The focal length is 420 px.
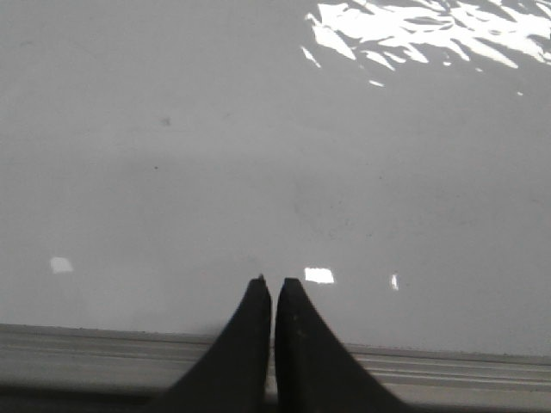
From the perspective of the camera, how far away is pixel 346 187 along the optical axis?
0.540ft

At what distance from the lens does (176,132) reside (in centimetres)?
16.8

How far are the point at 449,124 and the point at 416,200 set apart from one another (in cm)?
3.3

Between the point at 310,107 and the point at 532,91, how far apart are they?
0.087 m

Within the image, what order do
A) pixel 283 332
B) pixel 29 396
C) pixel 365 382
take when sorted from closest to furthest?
pixel 365 382 < pixel 283 332 < pixel 29 396

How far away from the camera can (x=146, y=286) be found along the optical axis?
0.535 ft

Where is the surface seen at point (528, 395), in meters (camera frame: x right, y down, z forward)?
(0.089, 0.073, 0.150)

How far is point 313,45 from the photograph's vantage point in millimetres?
170

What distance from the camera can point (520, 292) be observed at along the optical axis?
15.9 centimetres

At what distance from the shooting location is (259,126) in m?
0.167

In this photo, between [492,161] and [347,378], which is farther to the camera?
[492,161]

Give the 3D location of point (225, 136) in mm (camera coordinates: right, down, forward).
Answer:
(-20, -21, 167)

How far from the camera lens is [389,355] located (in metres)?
0.158

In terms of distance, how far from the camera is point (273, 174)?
6.52 inches

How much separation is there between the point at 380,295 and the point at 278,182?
0.057 m

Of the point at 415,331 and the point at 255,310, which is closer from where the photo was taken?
the point at 255,310

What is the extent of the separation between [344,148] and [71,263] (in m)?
0.114
